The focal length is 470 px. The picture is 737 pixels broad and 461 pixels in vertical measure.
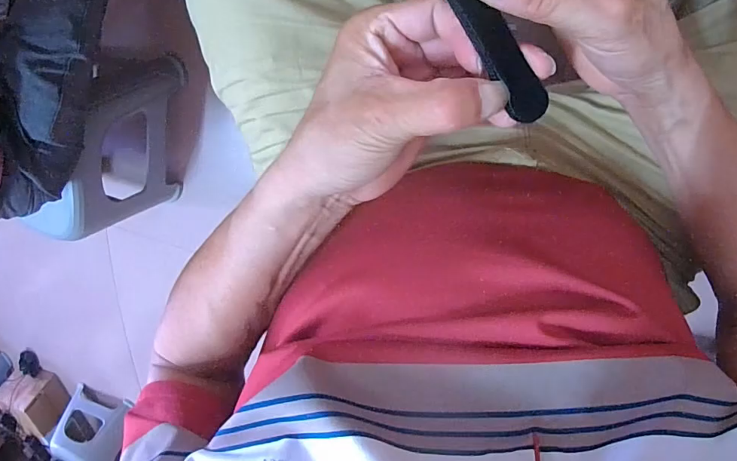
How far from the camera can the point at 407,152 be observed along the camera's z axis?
0.25m

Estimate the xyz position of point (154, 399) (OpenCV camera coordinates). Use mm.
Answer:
(-155, 120, 289)

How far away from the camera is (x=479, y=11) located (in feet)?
0.58

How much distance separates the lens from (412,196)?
0.993 feet

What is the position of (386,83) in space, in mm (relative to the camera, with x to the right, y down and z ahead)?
(7, -64, 198)

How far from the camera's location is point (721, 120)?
18.9 cm

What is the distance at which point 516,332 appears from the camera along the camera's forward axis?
22.0cm

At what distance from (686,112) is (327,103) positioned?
0.601ft

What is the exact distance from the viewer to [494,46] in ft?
0.60

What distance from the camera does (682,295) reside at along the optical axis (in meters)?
0.32

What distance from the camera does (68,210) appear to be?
639 millimetres

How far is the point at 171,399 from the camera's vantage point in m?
0.29

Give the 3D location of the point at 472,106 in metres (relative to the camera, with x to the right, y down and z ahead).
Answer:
(0.042, -0.052, 0.184)
